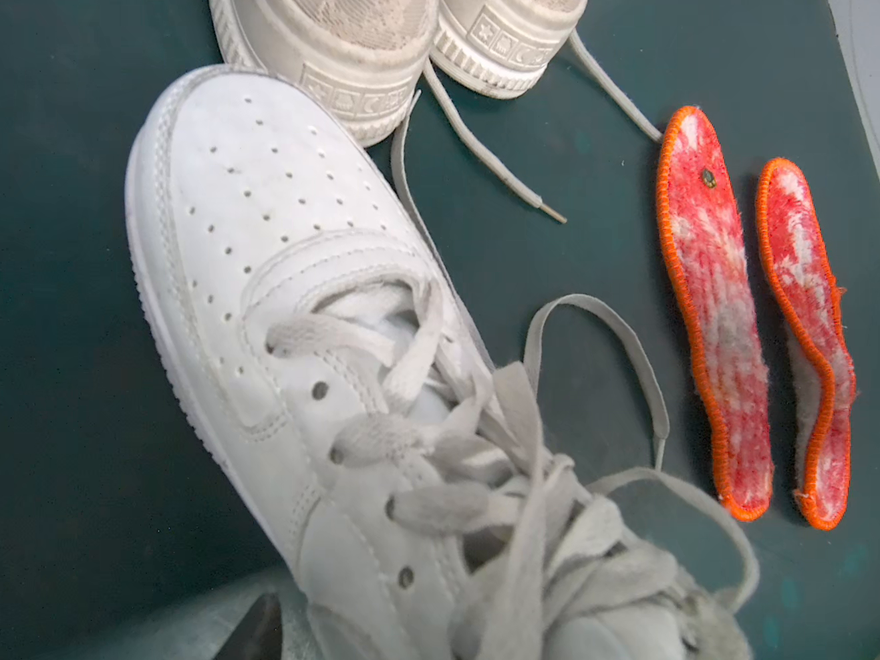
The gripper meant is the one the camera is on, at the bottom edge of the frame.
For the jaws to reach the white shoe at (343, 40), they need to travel 17 mm to the left, 113 mm up and 113 mm forward.
